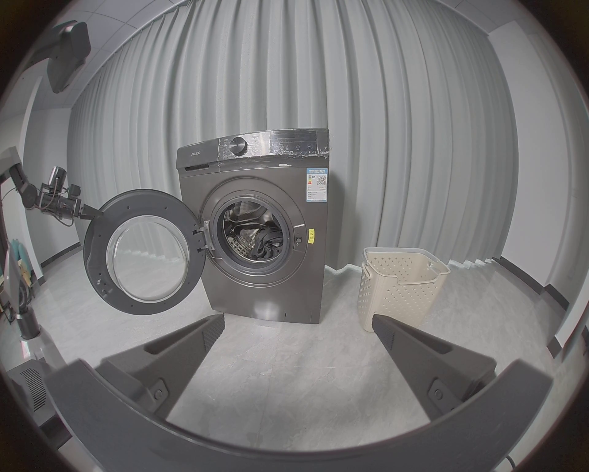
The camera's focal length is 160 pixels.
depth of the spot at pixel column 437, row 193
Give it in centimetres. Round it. around 93 centimetres
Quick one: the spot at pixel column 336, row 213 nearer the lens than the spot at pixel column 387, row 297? no
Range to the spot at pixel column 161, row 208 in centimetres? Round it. around 44 centimetres
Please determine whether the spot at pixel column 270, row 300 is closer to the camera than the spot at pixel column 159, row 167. yes
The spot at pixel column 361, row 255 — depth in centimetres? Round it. around 119 centimetres
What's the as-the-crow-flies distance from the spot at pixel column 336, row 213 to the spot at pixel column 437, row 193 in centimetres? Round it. around 81 centimetres
